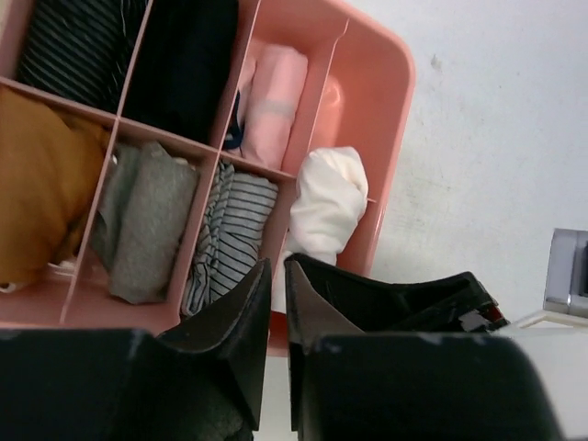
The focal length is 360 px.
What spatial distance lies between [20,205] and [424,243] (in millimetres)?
357

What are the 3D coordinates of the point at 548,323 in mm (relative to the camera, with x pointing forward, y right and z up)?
(161, 116, -45)

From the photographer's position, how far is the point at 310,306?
9.3 cm

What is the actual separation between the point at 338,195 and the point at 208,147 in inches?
3.39

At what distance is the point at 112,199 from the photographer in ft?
0.709

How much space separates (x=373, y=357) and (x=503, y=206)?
1.622 ft

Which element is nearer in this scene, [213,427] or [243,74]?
[213,427]

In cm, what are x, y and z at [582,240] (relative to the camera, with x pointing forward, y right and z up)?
(16.0, 13.0, -0.7)

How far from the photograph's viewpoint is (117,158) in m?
0.221

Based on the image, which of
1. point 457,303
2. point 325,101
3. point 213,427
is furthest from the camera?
point 325,101

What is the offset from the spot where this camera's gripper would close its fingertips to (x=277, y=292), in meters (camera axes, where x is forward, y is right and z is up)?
(0.095, -0.005, -0.029)

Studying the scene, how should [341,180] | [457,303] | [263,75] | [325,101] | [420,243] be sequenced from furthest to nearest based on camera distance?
[420,243] → [325,101] → [263,75] → [341,180] → [457,303]

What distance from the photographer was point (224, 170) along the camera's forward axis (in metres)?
0.232

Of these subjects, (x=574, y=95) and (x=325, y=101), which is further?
(x=574, y=95)

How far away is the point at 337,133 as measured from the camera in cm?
31.6

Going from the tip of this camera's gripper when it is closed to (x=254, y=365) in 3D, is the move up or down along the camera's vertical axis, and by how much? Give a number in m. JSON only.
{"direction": "down", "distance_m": 0.020}

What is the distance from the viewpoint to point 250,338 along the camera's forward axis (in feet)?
0.276

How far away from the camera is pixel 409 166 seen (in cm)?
37.9

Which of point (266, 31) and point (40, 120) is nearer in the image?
point (40, 120)

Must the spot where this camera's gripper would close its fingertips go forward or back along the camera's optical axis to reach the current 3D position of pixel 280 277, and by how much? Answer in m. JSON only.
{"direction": "forward", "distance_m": 0.093}

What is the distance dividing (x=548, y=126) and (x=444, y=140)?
198 millimetres

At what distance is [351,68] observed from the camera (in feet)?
0.964

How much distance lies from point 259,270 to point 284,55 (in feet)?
0.610

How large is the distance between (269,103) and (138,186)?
104mm

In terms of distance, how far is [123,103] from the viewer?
18.1 cm

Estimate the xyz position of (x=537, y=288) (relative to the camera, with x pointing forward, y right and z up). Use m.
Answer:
(0.496, 0.342, -0.089)

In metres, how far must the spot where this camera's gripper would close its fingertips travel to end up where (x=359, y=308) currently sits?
0.078
